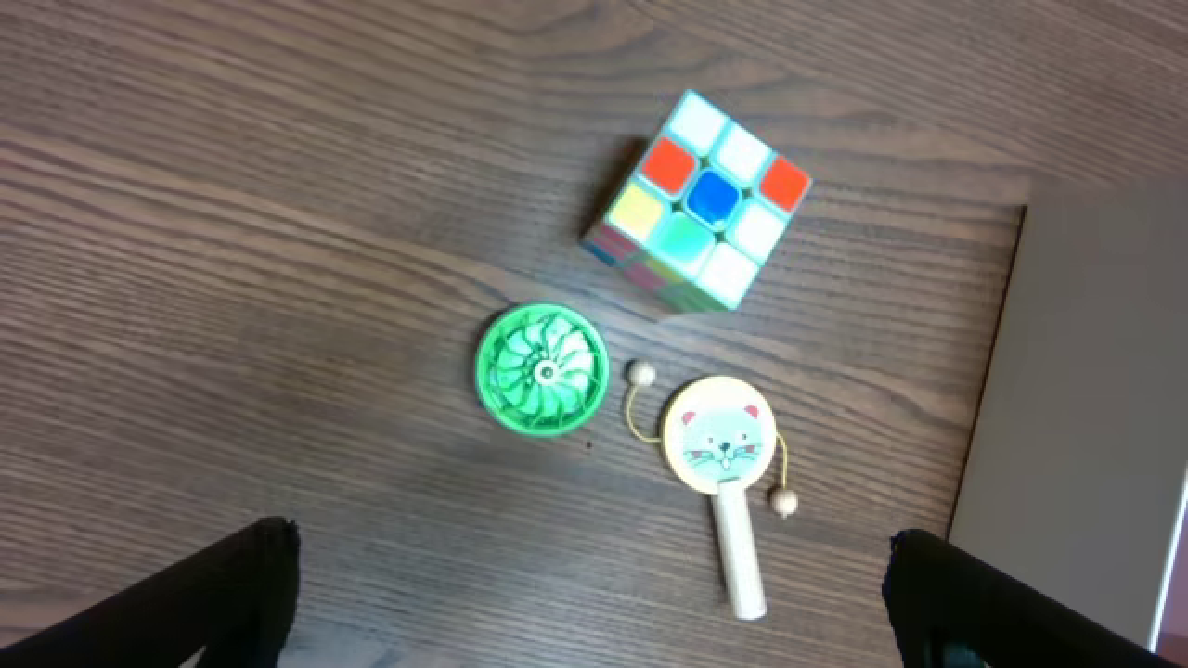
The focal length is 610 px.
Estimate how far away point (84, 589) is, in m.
0.225
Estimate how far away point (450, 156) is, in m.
0.246
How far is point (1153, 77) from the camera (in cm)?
30.5
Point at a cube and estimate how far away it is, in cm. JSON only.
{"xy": [687, 232], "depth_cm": 20.5}
